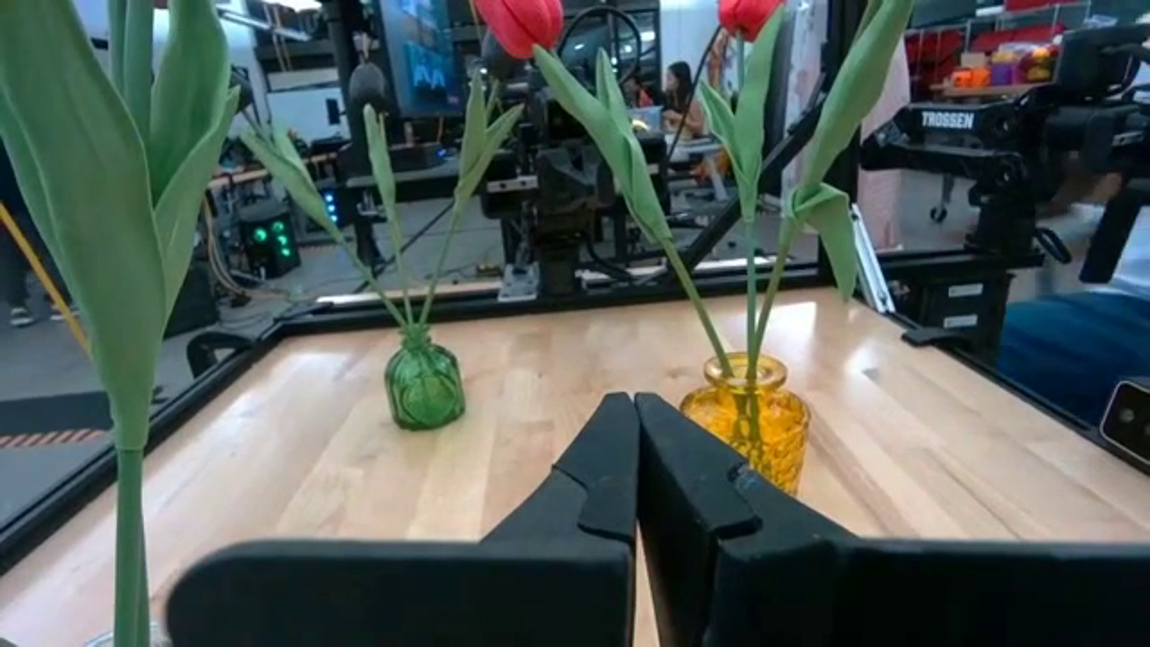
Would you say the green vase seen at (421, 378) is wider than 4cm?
Yes.
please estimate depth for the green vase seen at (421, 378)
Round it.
About 49cm.
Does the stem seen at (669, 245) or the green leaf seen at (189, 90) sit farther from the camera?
The stem.
